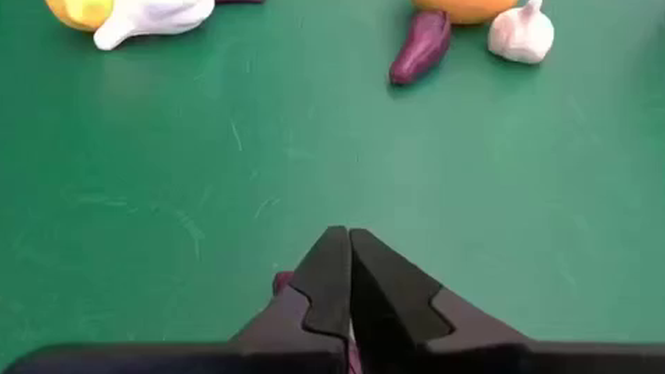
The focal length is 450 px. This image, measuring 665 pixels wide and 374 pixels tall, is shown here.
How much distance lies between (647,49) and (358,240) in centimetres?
28.2

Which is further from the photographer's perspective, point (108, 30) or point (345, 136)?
point (108, 30)

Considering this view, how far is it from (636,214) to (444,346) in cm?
18.3

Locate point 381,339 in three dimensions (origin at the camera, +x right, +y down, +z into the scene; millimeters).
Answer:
(8, 26, 78)

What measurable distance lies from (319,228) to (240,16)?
17.8cm

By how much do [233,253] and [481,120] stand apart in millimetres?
143

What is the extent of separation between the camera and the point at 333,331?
6.2 cm

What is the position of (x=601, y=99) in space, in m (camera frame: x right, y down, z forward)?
(0.146, -0.048, 0.251)

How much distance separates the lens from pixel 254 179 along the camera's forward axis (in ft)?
0.67

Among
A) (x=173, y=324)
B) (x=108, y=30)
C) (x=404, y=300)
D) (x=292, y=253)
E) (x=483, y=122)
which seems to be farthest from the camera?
(x=108, y=30)

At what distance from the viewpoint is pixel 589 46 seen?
28.5cm

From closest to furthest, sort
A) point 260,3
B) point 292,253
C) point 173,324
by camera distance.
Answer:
point 173,324 → point 292,253 → point 260,3

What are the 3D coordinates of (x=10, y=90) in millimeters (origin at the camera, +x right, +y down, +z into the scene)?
(-180, -54, 238)

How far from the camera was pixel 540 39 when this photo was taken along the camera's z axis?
0.25 metres

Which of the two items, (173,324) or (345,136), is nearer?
(173,324)

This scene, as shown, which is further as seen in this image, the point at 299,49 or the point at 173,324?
the point at 299,49

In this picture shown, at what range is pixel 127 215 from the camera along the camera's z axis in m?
0.19

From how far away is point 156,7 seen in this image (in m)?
0.25

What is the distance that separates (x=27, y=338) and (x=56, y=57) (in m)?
0.18

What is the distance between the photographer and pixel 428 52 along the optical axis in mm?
249

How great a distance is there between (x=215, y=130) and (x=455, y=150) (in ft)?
0.39

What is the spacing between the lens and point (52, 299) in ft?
0.53

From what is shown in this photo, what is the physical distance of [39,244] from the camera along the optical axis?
17.6cm
